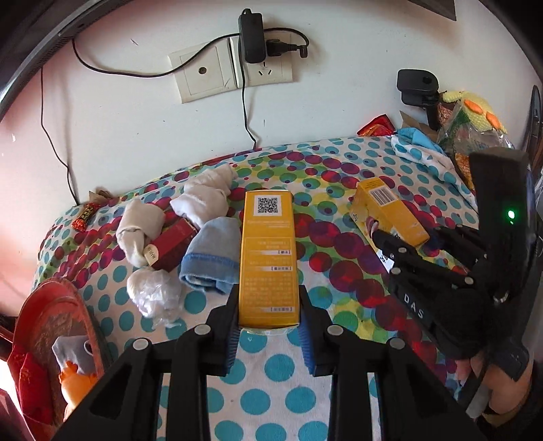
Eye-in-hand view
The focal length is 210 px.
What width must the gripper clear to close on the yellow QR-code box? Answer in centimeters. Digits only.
3.0
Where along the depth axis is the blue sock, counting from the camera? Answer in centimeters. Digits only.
16.7
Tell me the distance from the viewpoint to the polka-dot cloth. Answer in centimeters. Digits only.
14.2
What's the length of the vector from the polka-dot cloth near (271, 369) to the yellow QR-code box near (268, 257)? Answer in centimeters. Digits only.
10.2
